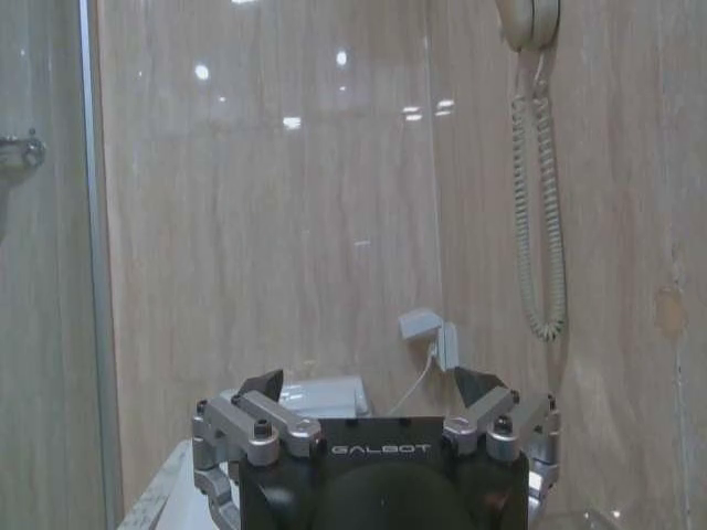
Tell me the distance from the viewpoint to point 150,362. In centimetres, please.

Its depth is about 87.8 cm.

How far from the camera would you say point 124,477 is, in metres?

About 0.874 m from the camera.

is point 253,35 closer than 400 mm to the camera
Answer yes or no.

No

